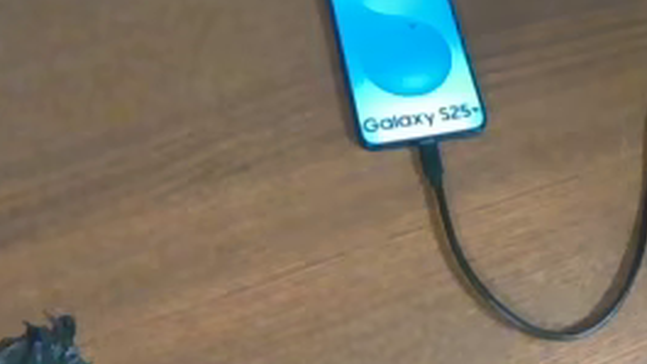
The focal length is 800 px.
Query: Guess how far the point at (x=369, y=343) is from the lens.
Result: Looks like 40.9 cm.
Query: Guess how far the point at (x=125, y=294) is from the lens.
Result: Looks like 41.5 cm.
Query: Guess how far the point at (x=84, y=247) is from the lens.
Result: Looks like 42.4 cm.
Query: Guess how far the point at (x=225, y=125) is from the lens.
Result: Looks like 45.5 cm.
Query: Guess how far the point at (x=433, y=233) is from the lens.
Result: Looks like 43.4 cm.
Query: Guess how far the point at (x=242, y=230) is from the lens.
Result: Looks like 43.1 cm.
